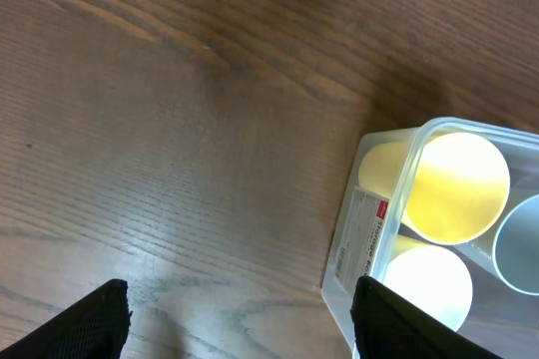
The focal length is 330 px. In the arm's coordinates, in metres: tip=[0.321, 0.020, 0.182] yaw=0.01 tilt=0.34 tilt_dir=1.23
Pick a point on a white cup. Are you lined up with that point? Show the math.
White cup: at (509, 250)
Going straight down, the gripper lands at: (206, 189)
Offset right in the image ≈ 0.227 m
Offset up in the image ≈ -0.039 m
Image right, in the arm's axes = (cos(yaw), sin(yaw)) = (cos(0.01), sin(0.01)) = (1.000, 0.010)
Image up, in the arm's axes = (-sin(yaw), cos(yaw)) = (-0.010, 1.000)
Move = offset right × image right + offset up × image up = 0.227 × (1.000, 0.010) + (-0.039) × (-0.010, 1.000) = (0.227, -0.037) m
Target = tip + move = (0.321, 0.020) + (0.227, -0.037) = (0.548, -0.017) m
Length of the move = √(0.227² + (-0.037)²) = 0.230 m
Lined up (within 0.02 m)? 0.230 ≥ 0.02, so no
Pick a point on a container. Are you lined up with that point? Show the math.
Container: at (525, 148)
Going straight down, the gripper lands at: (206, 189)
Offset right in the image ≈ 0.202 m
Offset up in the image ≈ 0.040 m
Image right, in the arm's axes = (cos(yaw), sin(yaw)) = (cos(0.01), sin(0.01)) = (1.000, 0.010)
Image up, in the arm's axes = (-sin(yaw), cos(yaw)) = (-0.010, 1.000)
Move = offset right × image right + offset up × image up = 0.202 × (1.000, 0.010) + 0.040 × (-0.010, 1.000) = (0.202, 0.042) m
Target = tip + move = (0.321, 0.020) + (0.202, 0.042) = (0.523, 0.062) m
Length of the move = √(0.202² + 0.042²) = 0.206 m
Lined up (within 0.02 m)? 0.206 ≥ 0.02, so no
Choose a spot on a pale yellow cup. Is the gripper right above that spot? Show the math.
Pale yellow cup: at (458, 194)
Going straight down, the gripper lands at: (206, 189)
Offset right in the image ≈ 0.183 m
Offset up in the image ≈ 0.004 m
Image right, in the arm's axes = (cos(yaw), sin(yaw)) = (cos(0.01), sin(0.01)) = (1.000, 0.010)
Image up, in the arm's axes = (-sin(yaw), cos(yaw)) = (-0.010, 1.000)
Move = offset right × image right + offset up × image up = 0.183 × (1.000, 0.010) + 0.004 × (-0.010, 1.000) = (0.183, 0.006) m
Target = tip + move = (0.321, 0.020) + (0.183, 0.006) = (0.504, 0.026) m
Length of the move = √(0.183² + 0.006²) = 0.183 m
Lined up (within 0.02 m)? 0.183 ≥ 0.02, so no
